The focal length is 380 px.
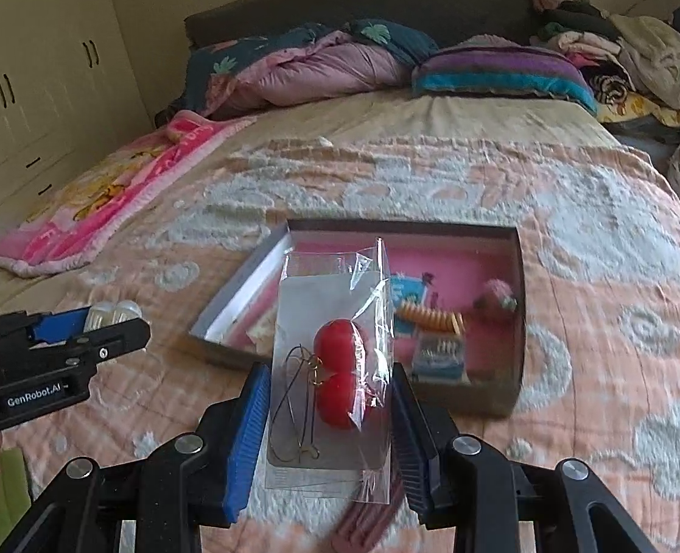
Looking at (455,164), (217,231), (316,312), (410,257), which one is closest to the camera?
(316,312)

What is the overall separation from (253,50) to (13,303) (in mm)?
1211

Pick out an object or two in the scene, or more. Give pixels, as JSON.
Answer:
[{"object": "clear plastic packet", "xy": [330, 368]}]

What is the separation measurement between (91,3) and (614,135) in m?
3.395

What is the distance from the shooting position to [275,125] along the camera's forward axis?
114.2 centimetres

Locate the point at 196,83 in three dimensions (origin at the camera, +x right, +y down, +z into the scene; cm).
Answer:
(-57.7, -79.2, 130.0)

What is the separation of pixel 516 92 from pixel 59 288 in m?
1.331

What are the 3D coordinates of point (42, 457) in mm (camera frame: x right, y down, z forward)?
(-333, 203, 283)

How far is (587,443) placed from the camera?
22.2 cm

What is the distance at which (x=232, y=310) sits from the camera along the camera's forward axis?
0.405 metres

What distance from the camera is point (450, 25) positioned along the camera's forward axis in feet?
5.199

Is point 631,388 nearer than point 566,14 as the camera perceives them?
Yes

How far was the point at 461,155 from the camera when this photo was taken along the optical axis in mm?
672

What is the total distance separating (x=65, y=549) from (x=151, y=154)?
4.561 ft

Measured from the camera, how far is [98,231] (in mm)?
700

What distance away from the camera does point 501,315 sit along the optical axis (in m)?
0.321

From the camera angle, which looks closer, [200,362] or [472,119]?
[200,362]

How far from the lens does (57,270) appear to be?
24.51 inches
